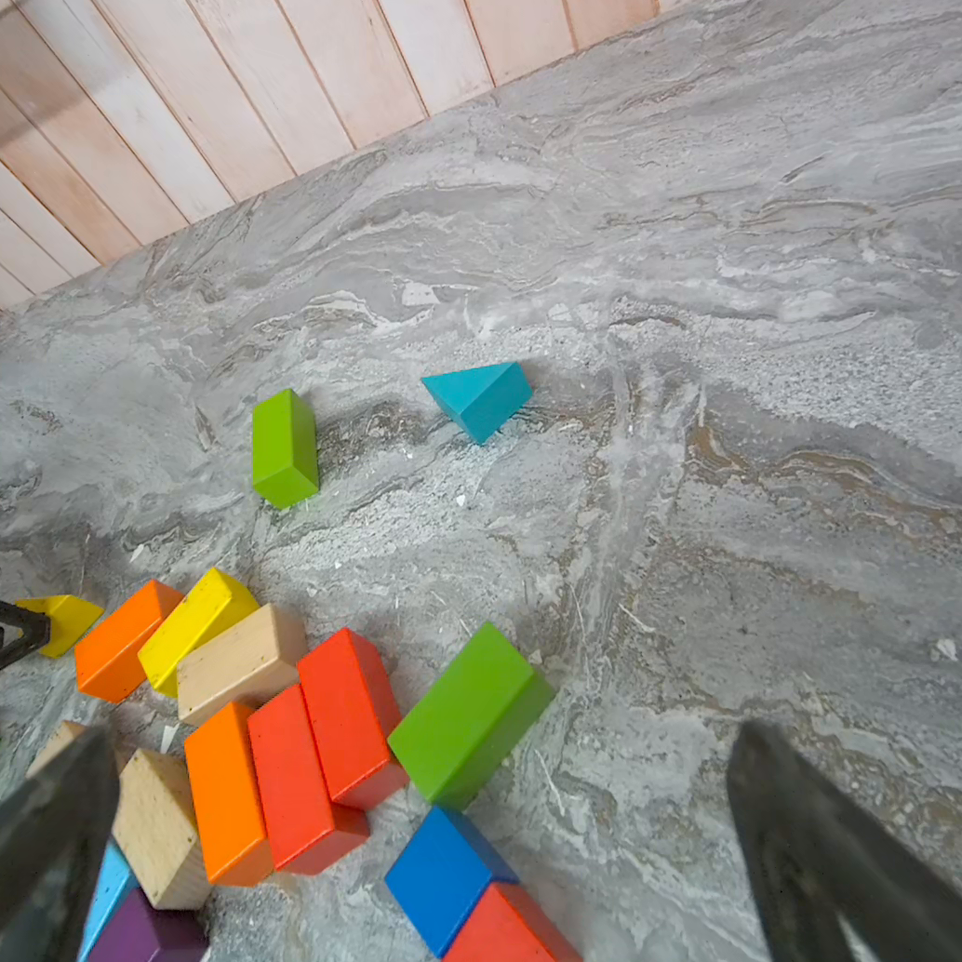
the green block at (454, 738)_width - 38 mm
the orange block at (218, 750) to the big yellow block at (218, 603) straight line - 72 mm
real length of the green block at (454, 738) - 61 mm
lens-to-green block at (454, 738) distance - 240 mm
